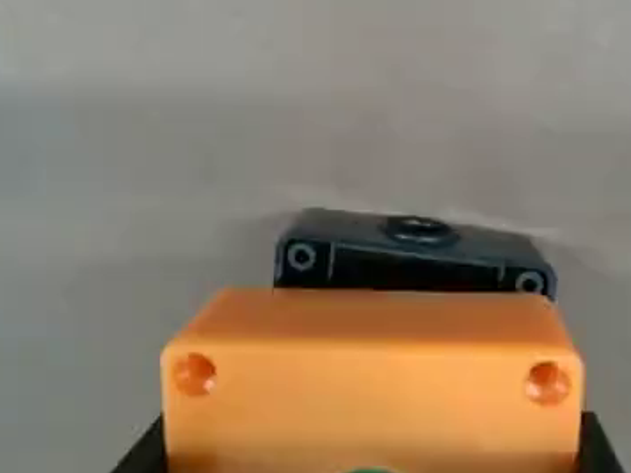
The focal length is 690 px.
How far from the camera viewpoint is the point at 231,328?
0.446 ft

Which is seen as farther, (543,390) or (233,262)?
(233,262)

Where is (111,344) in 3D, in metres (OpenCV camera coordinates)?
(-0.061, 0.032, 0.222)

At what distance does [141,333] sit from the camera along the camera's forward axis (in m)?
0.22

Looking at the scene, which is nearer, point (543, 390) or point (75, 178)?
point (543, 390)

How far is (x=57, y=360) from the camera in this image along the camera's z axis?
22.5cm

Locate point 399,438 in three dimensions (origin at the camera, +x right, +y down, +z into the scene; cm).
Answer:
(1.6, 3.7, 12.8)

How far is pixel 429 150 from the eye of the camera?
0.19 m

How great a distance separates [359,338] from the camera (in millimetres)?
129

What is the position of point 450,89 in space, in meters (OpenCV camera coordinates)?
(0.038, -0.041, 0.190)

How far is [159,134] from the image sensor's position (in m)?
0.20

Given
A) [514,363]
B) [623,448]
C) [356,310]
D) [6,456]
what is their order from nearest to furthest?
[514,363] → [356,310] → [623,448] → [6,456]

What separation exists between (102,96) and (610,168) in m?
0.15

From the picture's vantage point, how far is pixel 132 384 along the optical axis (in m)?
0.22

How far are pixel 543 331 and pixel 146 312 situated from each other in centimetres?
12.8

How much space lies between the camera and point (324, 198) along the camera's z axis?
202 mm

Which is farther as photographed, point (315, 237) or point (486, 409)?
point (315, 237)

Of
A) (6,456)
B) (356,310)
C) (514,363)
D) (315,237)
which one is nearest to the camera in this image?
(514,363)

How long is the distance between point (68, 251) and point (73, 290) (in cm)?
1.2

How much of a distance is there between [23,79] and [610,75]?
0.543 feet

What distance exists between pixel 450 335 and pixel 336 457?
0.03 meters

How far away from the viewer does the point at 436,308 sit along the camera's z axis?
0.15 meters

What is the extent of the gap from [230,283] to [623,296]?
0.385 ft
